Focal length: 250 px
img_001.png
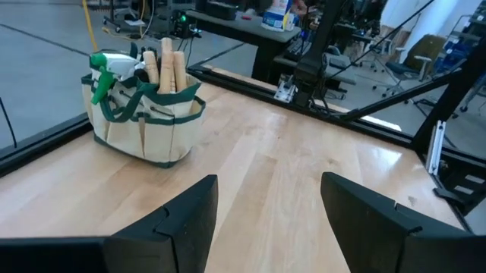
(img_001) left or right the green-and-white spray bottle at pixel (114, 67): left
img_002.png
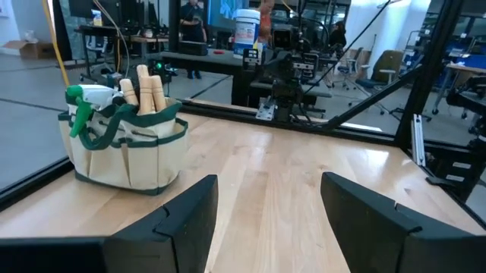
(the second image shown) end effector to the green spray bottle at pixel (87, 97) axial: 24.5 centimeters
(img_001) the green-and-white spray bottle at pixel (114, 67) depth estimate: 35.0 centimeters
